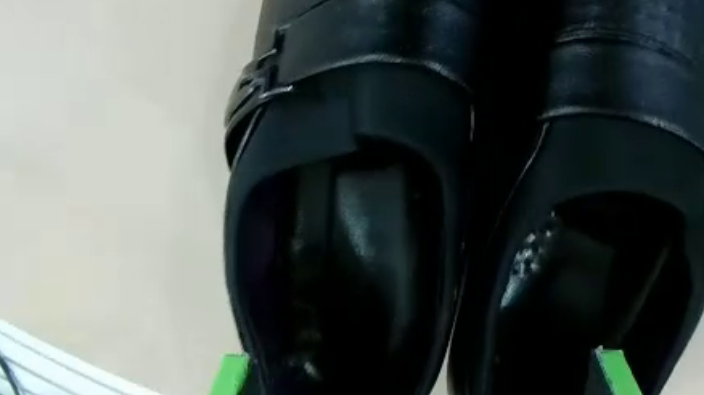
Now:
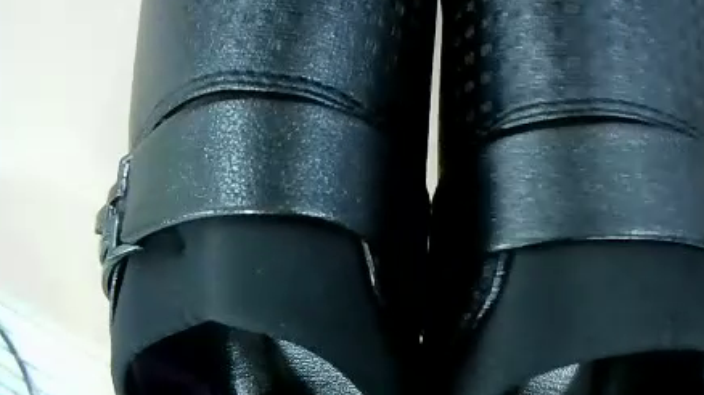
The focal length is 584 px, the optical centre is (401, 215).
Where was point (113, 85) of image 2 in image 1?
[93, 8]
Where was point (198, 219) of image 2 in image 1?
moved
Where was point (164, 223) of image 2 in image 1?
moved
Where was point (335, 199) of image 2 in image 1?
moved
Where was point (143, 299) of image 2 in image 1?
on the gripper
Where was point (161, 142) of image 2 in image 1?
moved
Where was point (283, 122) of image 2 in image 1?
moved
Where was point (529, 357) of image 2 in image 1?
on the gripper
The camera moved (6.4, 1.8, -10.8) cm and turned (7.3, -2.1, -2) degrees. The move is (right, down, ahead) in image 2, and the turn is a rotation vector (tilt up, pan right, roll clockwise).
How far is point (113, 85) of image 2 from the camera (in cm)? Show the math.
Match in image 1: (93, 8)
Lens distortion: too large to triangulate
Depth ≈ 34.9 cm
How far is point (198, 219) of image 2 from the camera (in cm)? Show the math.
Match in image 1: it moved, so can't triangulate
Depth ≈ 9.5 cm
